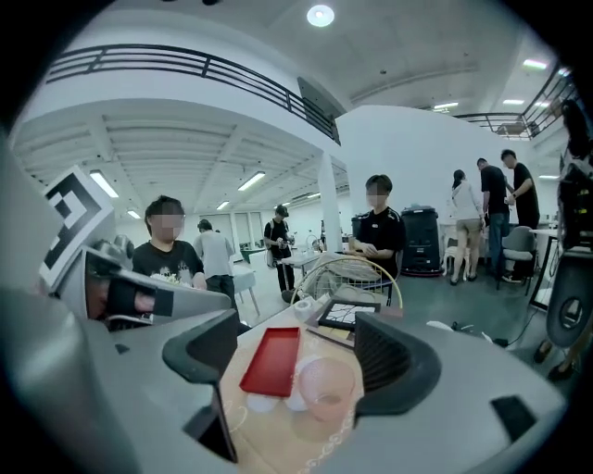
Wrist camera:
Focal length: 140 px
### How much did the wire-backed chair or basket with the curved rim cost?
Can't tell from the photo.

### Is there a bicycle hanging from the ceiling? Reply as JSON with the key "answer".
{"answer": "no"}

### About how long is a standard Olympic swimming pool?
50 metres

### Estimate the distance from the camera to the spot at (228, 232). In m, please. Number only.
4.79

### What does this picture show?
A wide-angle view from a gripper over a table with a few items on it, in a bright, high-ceilinged room where several people are standing or sitting.

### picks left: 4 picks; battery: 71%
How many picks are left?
There are 4 picks left.

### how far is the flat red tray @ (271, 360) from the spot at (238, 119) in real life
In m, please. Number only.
1.94

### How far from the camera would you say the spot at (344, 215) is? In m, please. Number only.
4.52

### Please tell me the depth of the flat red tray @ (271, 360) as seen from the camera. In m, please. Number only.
0.26

